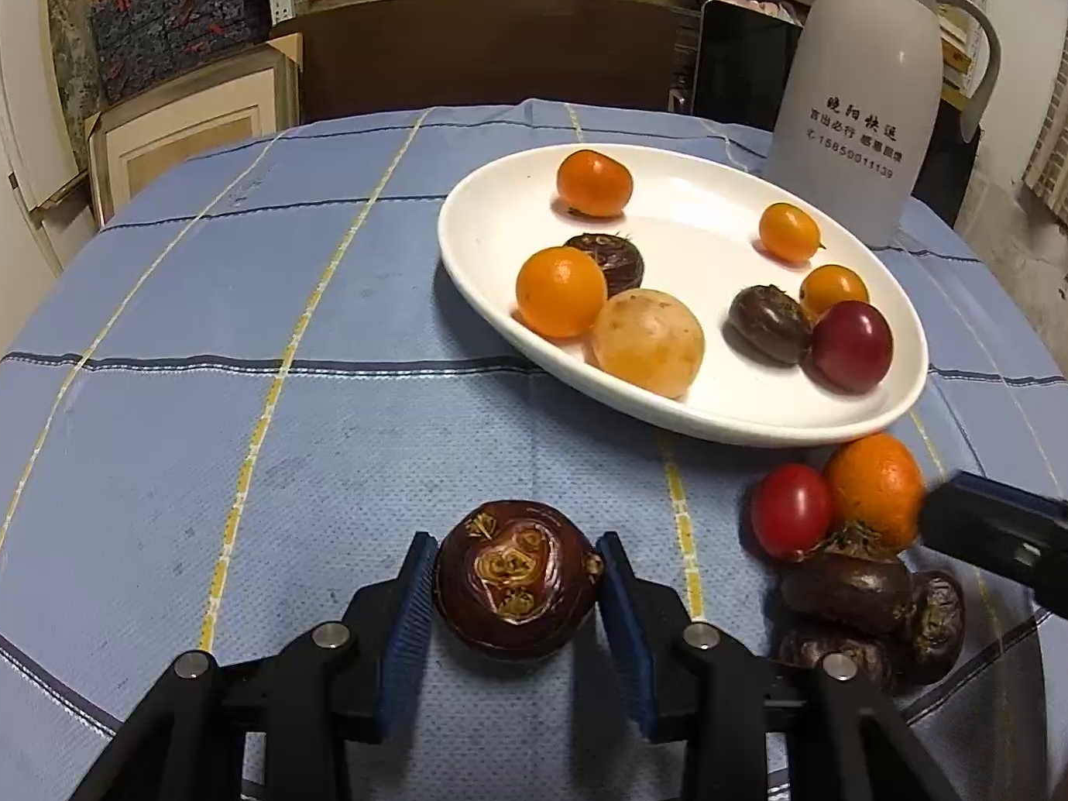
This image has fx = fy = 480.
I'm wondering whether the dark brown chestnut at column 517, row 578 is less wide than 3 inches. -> yes
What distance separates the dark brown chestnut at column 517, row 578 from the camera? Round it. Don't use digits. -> four inches
